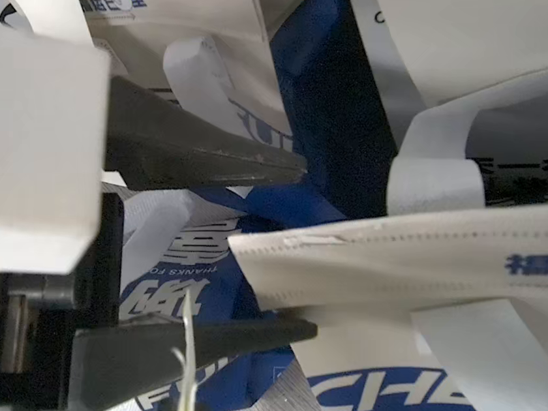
the spot at 381,15 distance from the spot at 332,15 (cm) ... 4.1
the spot at 307,334 distance from lens (cm) ... 16.6
the spot at 289,4 to the spot at 72,240 depth separation (cm) ... 13.9
closer: the spot at 155,106 or the spot at 332,15 ... spot at 155,106
the spot at 279,14 z-depth (cm) ... 19.2
the spot at 381,15 z distance from camera (cm) ... 19.1
the spot at 279,14 ↔ the spot at 307,334 distance (cm) ... 12.5
